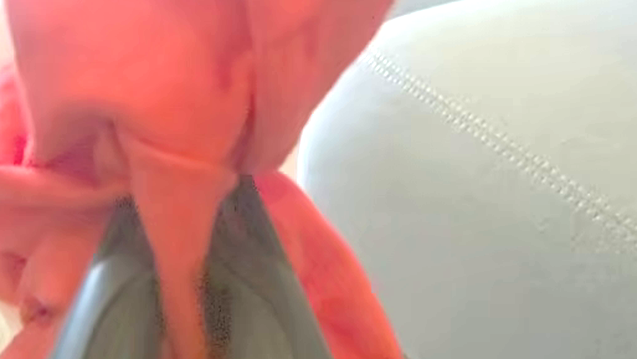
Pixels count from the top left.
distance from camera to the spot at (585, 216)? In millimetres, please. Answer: roughly 413 mm
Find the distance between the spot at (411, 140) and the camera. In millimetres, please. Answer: roughly 508 mm
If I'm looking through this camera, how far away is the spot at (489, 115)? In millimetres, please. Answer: roughly 472 mm
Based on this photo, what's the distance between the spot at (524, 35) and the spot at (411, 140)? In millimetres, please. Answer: roughly 139 mm
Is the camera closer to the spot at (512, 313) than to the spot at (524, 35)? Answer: yes
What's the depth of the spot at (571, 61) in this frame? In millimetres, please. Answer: roughly 502 mm
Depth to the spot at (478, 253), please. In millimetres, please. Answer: roughly 473 mm
